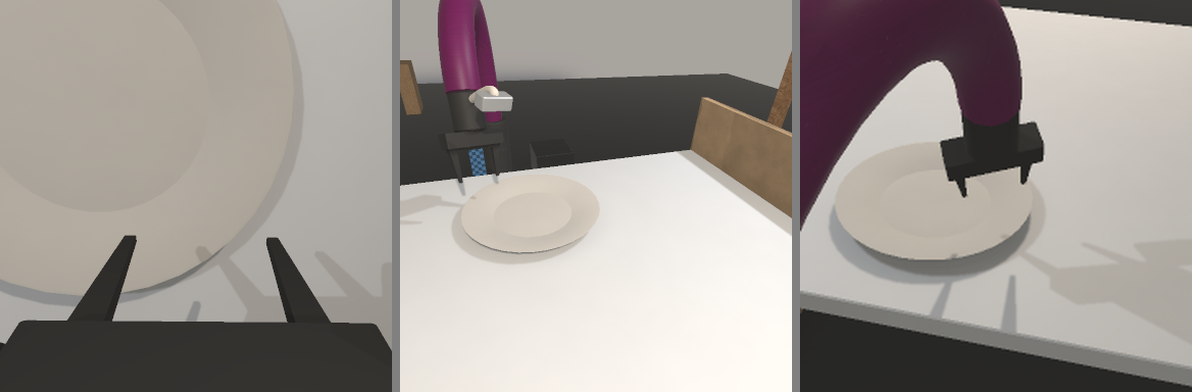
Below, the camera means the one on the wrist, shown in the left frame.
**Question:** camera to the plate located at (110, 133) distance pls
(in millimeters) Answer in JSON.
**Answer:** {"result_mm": 195}

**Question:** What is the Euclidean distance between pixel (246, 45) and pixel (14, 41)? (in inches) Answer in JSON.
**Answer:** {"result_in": 5.7}

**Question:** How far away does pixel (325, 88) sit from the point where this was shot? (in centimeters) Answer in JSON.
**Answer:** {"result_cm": 21.1}

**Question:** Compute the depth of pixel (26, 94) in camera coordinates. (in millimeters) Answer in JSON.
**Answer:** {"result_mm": 186}

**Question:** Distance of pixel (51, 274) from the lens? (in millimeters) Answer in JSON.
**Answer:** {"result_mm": 196}

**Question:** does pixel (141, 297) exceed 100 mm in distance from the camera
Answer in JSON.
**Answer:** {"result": true}

